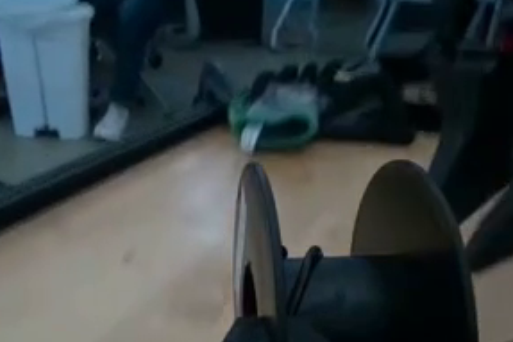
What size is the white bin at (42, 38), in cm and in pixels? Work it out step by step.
Physical size: about 55.4 cm
Opposite edges: (42, 11), (42, 128)
Apparent size = 128 - 11 = 117 px
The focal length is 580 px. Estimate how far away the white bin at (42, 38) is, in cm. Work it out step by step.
Distance = focal length * physical size / apparent size = 580 * 55.4 / 117 = 274.6 cm
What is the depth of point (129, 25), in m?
2.798
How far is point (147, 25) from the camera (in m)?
2.863
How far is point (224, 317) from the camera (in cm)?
31.0
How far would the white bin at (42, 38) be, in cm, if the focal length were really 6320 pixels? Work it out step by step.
Distance = focal length * physical size / apparent size = 6320 * 55.4 / 117 = 2992.5 cm
